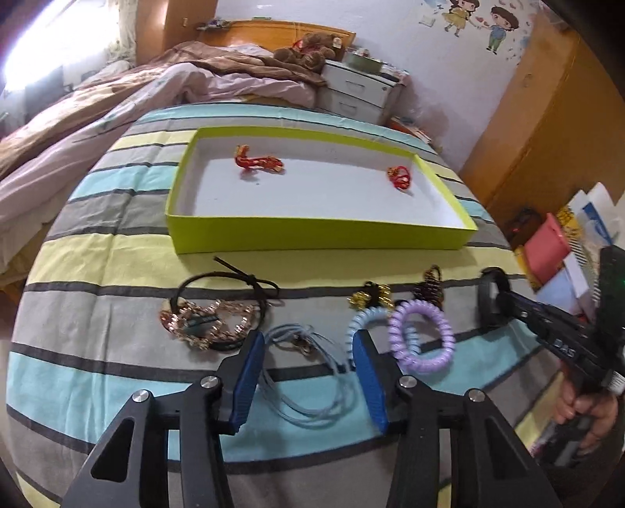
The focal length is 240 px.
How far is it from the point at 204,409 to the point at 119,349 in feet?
0.29

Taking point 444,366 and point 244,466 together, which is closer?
point 244,466

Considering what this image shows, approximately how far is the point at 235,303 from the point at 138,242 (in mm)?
90

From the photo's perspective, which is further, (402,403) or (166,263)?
(166,263)

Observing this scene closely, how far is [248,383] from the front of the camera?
8.3 centimetres

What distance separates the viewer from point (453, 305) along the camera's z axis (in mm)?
181

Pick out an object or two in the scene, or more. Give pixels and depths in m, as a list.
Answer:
- green box (313, 235): 0.161 m

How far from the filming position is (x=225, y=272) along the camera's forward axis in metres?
0.15

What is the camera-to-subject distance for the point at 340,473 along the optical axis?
9.4 centimetres

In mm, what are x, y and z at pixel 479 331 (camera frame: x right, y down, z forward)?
(151, 51, 171)

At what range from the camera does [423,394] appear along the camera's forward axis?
6.6 cm

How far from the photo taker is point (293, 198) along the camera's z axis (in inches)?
8.05

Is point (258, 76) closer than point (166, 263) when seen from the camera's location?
No

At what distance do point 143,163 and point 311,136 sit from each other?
7.63 inches

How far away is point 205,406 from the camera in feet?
0.20

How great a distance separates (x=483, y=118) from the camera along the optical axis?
102.3 cm

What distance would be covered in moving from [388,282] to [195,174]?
0.20m

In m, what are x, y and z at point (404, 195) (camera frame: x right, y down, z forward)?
(0.112, -0.093, 0.260)
